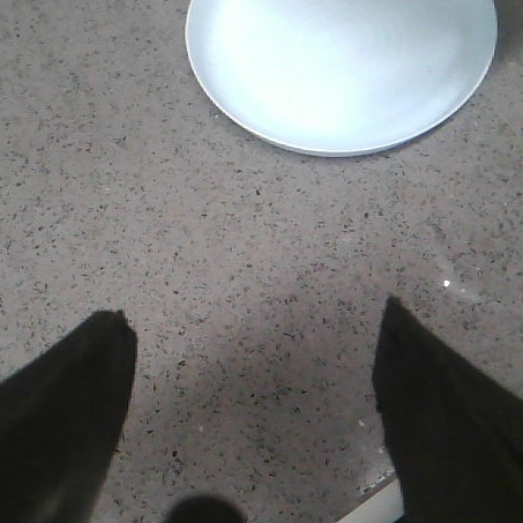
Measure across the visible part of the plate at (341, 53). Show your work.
Actual size: about 17.3 cm
Edges: (191, 64), (490, 64)
Size in the image = 490 - 191 = 299 px
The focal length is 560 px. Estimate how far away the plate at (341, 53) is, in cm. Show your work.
Distance from the camera = focal length * actual size / size in the image = 560 * 17.3 / 299 = 32.4 cm
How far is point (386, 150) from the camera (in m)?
0.33
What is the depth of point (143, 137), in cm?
34.3
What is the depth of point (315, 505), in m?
0.26
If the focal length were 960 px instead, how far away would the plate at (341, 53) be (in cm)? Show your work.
Distance from the camera = focal length * actual size / size in the image = 960 * 17.3 / 299 = 55.5 cm
